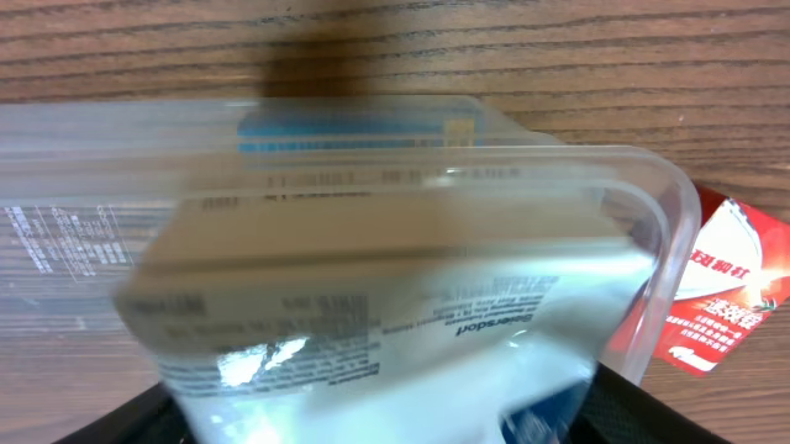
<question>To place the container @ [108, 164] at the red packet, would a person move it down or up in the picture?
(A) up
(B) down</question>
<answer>(B) down</answer>
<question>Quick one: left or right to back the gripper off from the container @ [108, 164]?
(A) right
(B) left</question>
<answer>(A) right</answer>
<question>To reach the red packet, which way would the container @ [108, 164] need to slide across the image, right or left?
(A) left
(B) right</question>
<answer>(B) right</answer>
